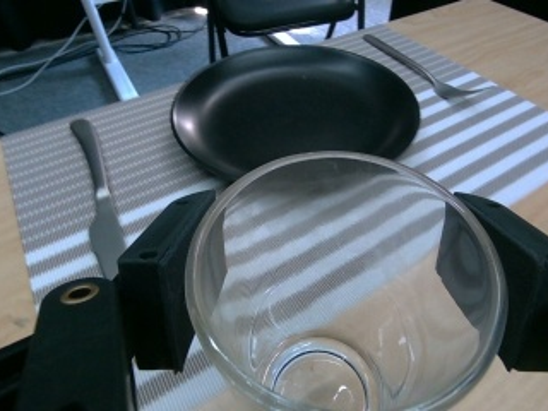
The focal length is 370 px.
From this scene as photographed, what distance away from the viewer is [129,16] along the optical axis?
1.792 metres

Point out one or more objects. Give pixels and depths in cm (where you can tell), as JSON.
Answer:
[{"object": "glass", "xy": [346, 283]}, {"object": "plate", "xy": [295, 107], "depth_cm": 34.9}]

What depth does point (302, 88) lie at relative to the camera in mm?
367

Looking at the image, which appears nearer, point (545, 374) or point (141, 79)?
point (545, 374)

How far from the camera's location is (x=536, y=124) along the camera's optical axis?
0.332 metres

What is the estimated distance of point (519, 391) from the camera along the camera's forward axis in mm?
186

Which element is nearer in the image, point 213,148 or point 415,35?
point 213,148

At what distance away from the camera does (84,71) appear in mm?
1652

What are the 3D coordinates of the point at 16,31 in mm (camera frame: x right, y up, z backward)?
(-1132, 766, -1704)

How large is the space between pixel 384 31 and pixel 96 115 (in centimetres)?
35.6

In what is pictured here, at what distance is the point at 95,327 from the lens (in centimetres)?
5.9

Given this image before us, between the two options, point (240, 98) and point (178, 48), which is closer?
point (240, 98)

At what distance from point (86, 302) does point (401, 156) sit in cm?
28.6

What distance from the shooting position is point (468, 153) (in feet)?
1.011

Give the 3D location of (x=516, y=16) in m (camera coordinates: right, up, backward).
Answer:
(0.336, 0.263, -0.491)

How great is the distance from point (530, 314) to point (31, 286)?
10.66 inches

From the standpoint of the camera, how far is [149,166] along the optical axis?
313 millimetres

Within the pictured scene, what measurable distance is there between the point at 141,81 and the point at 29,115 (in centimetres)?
42.7
